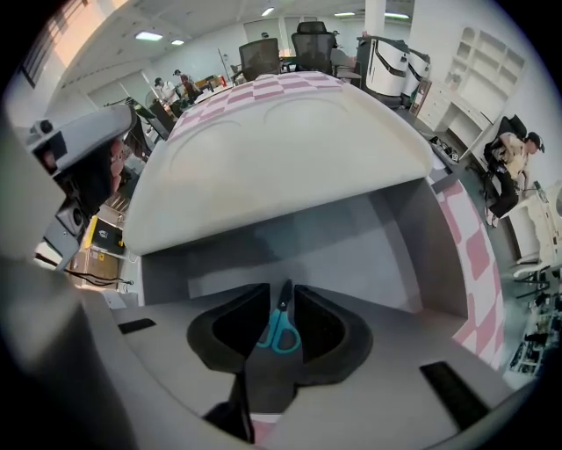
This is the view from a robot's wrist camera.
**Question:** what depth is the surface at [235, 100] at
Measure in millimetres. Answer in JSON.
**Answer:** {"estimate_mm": 305}

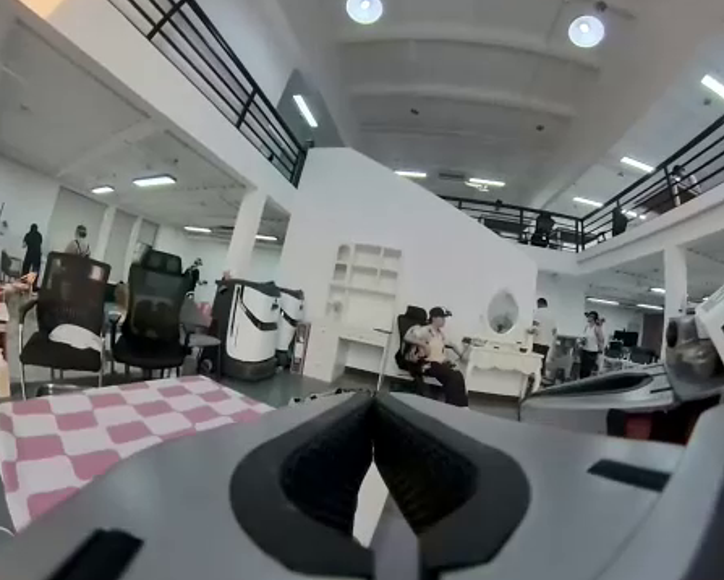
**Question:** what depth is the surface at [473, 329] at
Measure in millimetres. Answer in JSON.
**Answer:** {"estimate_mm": 3041}

